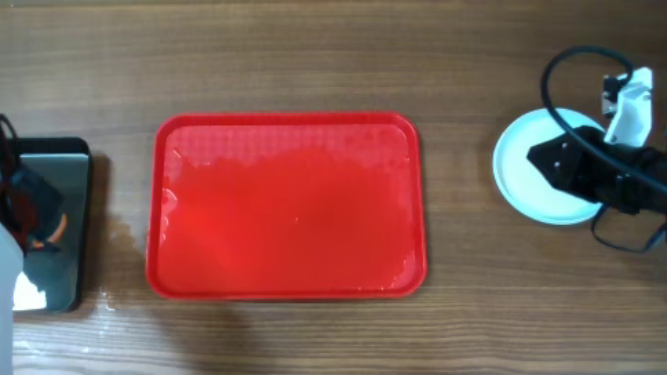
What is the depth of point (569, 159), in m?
0.650
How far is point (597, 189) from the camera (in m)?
0.629
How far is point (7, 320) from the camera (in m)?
0.500
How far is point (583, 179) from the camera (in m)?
0.629
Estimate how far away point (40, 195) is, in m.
0.726
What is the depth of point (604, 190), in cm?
62.2
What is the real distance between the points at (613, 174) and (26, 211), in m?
0.561
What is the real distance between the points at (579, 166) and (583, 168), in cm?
0.7
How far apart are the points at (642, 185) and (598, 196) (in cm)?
5.7
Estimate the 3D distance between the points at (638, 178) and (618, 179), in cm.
2.1
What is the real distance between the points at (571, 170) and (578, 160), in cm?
1.1
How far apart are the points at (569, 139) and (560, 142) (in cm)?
1.7
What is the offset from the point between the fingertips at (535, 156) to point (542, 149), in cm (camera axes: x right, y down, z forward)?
-0.1, -0.4, -2.3
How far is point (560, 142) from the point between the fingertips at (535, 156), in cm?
5.2
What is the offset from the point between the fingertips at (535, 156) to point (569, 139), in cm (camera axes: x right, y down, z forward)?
1.2, -0.8, -6.7
